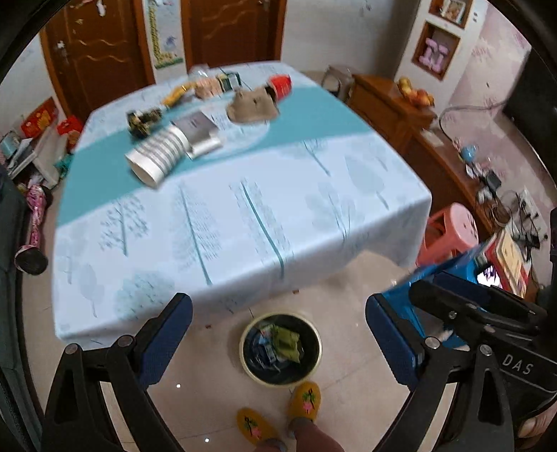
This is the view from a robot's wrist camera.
Q: Distance of the table at column 242, row 215 relative to the red cup at column 281, row 85?
[a] 335 mm [b] 54 mm [c] 183 mm [d] 100 mm
A: [a]
Q: Please compute the straight-line distance between the yellow wrapper at column 178, row 94 and the striped paper cup at column 160, row 158.
[a] 225 mm [b] 398 mm
A: [a]
Q: What's the depth of the striped paper cup at column 160, row 158 in this frame?
[a] 270 mm [b] 181 mm [c] 403 mm
A: [a]
Q: What's the z-distance of the crumpled brown bag at column 252, row 106 from the camera?
[a] 370 mm [b] 264 mm [c] 519 mm [d] 728 mm
A: [a]
Q: Compute the depth of the surface at column 227, row 244 in camera coordinates.
[a] 1367 mm [b] 257 mm [c] 448 mm [d] 783 mm
A: [b]
Q: Tell me how far into the scene the silver pouch at column 201, row 131 sits, measured from the camera.
[a] 584 mm [b] 332 mm
A: [b]
Q: Camera-to-red cup at column 281, row 85 range?
[a] 229 mm [b] 417 mm
A: [b]
